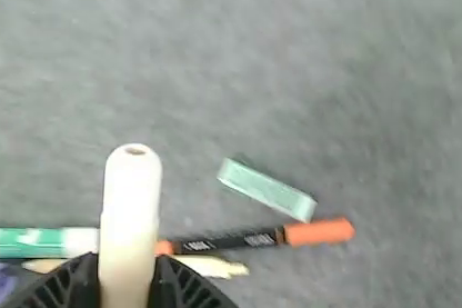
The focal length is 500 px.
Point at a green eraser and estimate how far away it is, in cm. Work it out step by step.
Location: (267, 191)
Endpoints: (220, 169), (313, 212)
Apparent size = sqrt((313 - 220)^2 + (212 - 169)^2) = 102 px
True size: about 6.6 cm
Depth = focal length * true size / apparent size = 500 * 6.6 / 102 = 32.4 cm
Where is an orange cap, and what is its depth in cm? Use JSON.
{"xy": [320, 232], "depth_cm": 31.3}
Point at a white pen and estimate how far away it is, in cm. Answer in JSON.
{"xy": [130, 200], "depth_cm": 11.6}
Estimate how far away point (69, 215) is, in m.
0.345
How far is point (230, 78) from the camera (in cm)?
35.2
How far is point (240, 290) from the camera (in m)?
0.321
